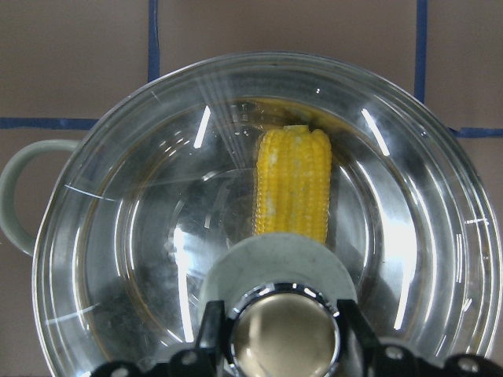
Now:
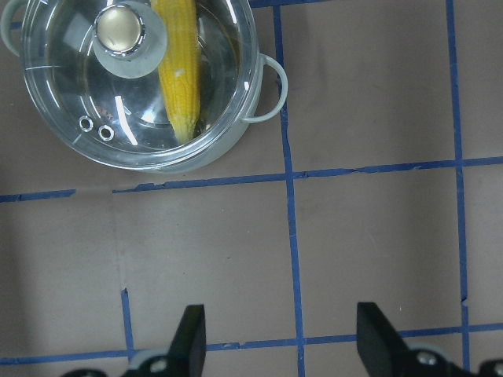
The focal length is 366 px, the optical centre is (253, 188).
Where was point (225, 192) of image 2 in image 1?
out of view
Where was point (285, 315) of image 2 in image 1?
out of view
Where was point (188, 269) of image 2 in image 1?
out of view
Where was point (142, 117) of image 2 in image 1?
hidden
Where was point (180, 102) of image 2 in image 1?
hidden
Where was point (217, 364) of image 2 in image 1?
out of view
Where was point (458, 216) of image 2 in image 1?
out of view
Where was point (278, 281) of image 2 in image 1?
out of view
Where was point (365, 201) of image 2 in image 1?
out of view
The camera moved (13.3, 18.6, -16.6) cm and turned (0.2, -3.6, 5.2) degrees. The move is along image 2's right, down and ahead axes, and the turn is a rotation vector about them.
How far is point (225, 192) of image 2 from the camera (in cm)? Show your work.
In image 1: out of view, so can't triangulate
Depth by eye ≈ 50.7 cm
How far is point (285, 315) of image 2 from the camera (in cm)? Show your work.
In image 1: out of view, so can't triangulate
Depth by eye ≈ 51.7 cm
